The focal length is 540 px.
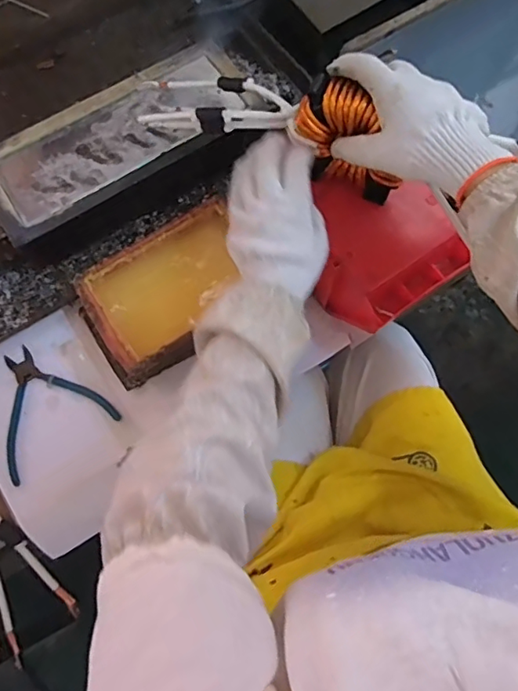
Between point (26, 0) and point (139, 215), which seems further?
point (26, 0)

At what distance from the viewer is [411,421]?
634mm

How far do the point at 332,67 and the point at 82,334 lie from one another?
1.315ft

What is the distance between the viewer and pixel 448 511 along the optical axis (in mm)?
578

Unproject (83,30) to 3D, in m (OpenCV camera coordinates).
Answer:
(-0.265, -0.475, 0.758)

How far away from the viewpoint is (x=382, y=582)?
281 millimetres

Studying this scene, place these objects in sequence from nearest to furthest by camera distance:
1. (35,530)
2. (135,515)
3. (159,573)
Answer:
(159,573), (135,515), (35,530)

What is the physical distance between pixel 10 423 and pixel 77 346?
0.356 ft

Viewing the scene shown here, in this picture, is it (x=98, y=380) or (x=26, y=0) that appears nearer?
(x=98, y=380)

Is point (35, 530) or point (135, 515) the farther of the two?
point (35, 530)

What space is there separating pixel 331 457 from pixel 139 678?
37.5cm

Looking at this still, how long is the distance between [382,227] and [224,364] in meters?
0.25

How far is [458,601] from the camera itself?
0.842 ft

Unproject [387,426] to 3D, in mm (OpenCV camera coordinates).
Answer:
(146, 90, 636)

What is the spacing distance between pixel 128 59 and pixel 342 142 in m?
0.44

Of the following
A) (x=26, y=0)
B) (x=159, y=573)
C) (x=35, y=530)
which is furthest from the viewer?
(x=26, y=0)

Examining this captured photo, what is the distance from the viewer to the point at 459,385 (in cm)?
142.8

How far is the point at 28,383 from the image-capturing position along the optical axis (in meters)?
0.61

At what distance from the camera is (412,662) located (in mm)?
240

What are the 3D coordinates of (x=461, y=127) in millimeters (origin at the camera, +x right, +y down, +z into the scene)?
(158, -170, 408)

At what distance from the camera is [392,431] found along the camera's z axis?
63.3cm

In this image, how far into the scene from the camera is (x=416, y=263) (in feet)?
1.87

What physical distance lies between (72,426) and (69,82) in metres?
0.49
